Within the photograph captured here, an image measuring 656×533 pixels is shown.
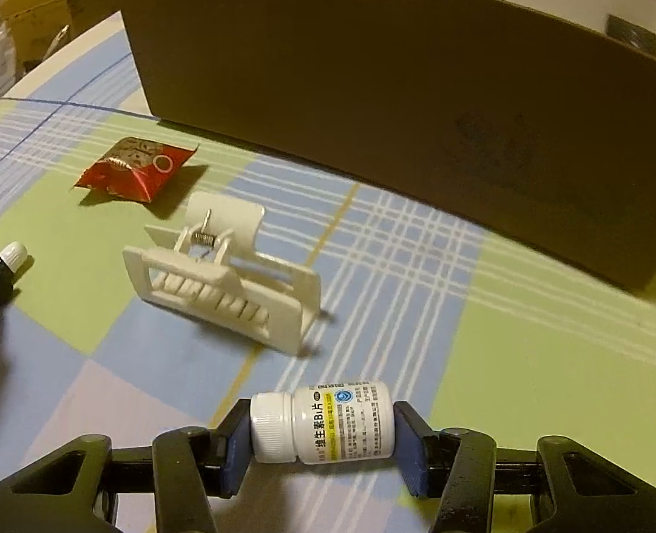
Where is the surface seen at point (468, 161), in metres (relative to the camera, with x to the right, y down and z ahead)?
(0.066, -0.050, 0.203)

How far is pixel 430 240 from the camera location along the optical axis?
22.4 centimetres

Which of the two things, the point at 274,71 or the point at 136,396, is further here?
the point at 274,71

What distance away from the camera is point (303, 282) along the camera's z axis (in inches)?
6.90

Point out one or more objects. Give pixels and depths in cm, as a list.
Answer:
- large open cardboard box [415,96]: 19.1 cm
- small white pill bottle [337,424]: 12.3 cm

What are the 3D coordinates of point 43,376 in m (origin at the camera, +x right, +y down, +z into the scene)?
(-0.132, 0.048, 0.176)

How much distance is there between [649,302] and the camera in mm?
195

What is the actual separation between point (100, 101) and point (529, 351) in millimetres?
364

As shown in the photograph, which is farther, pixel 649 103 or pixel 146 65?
pixel 146 65

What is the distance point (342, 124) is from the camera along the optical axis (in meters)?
0.226

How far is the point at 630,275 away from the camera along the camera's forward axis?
19.2cm

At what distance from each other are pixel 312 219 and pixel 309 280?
0.067 meters

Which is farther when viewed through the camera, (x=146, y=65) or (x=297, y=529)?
(x=146, y=65)

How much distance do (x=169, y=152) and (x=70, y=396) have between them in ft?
0.484

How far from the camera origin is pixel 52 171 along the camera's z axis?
27.6cm

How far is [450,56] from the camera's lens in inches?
6.58

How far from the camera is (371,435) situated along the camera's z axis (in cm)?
12.3

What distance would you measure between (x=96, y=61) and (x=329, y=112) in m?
0.317
